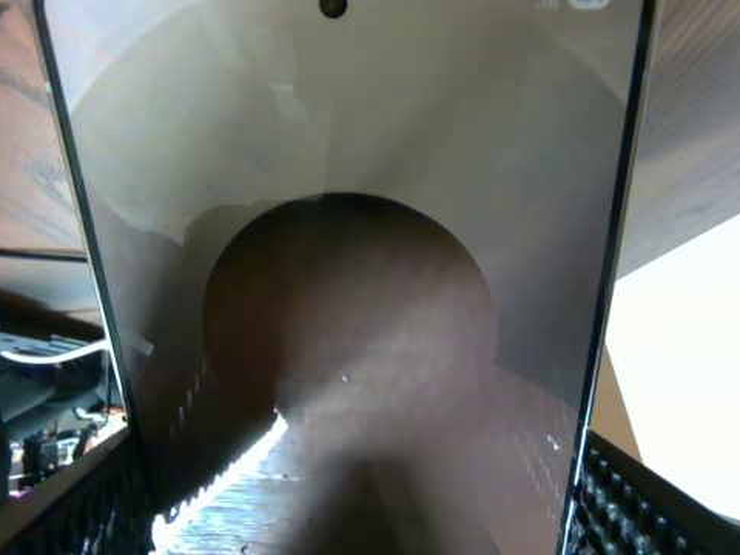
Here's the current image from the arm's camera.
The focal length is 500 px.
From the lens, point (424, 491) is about 0.09 metres away.
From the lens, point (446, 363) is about 0.09 metres away.
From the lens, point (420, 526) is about 0.09 metres away.
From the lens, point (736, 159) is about 0.39 metres away.
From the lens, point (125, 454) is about 0.08 metres away.
